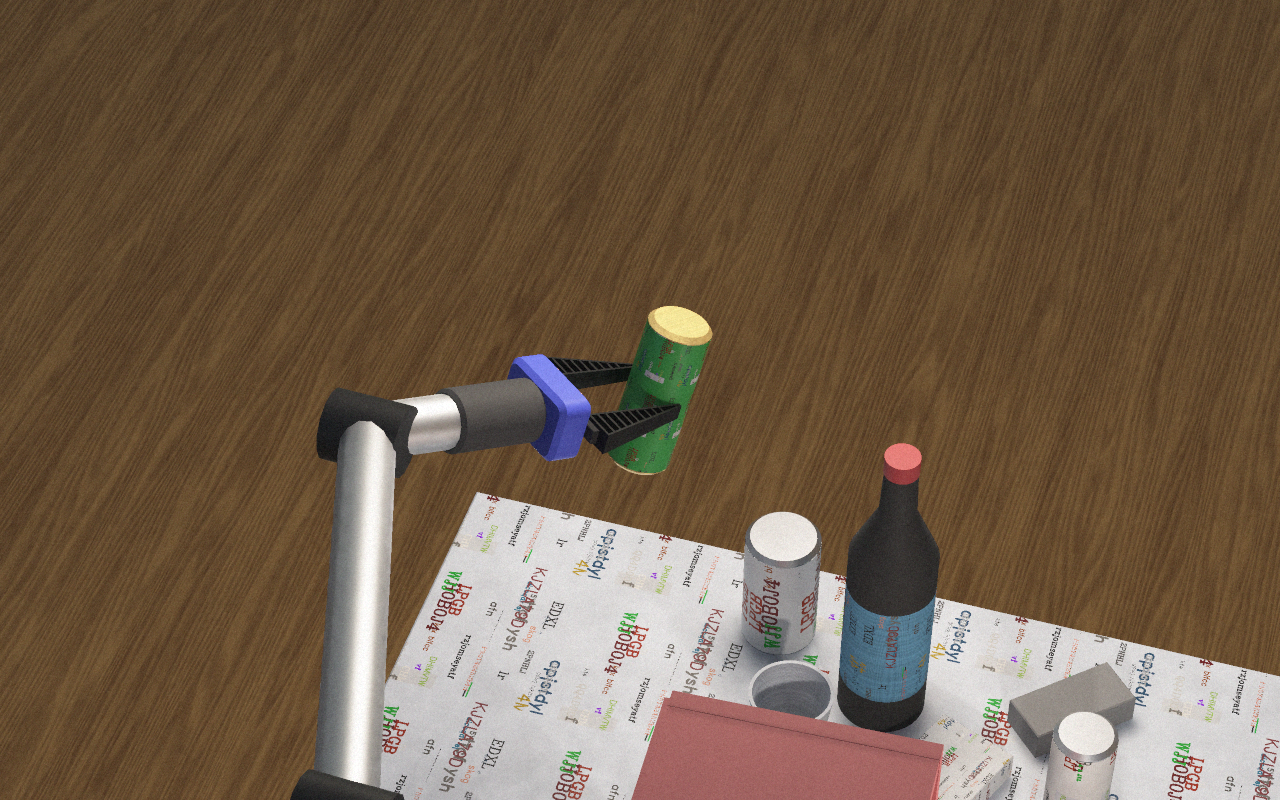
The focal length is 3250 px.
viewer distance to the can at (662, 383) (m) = 2.58
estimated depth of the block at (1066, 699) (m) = 2.80
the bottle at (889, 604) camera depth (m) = 2.69
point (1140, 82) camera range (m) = 4.93
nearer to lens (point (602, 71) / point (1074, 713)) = point (1074, 713)
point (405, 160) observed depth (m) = 4.79
